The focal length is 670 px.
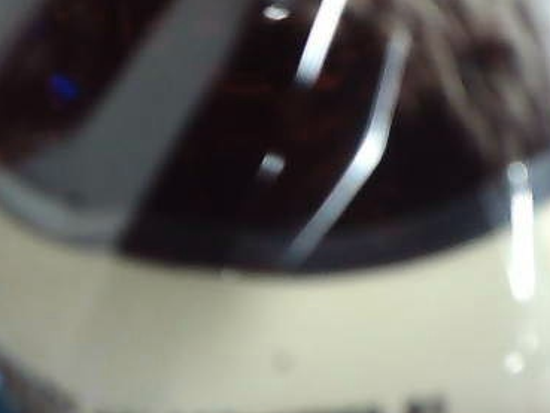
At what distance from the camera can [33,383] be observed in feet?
0.701

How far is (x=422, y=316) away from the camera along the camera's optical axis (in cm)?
24.7

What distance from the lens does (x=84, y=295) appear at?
0.244m

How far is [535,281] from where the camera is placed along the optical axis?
0.263 m

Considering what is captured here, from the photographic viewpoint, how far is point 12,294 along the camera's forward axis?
262mm

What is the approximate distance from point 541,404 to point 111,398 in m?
0.055

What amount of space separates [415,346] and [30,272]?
14.6 centimetres

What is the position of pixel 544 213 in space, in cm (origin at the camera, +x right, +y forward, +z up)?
(12.2, 29.9, -0.4)

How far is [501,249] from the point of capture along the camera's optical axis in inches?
10.62

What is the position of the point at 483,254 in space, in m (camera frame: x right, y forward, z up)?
(0.083, 0.265, -0.019)

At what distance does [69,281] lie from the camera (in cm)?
25.2

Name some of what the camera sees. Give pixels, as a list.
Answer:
- bottle (307, 181)

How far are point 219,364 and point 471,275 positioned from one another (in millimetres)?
98

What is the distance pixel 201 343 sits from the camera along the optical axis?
0.112 meters
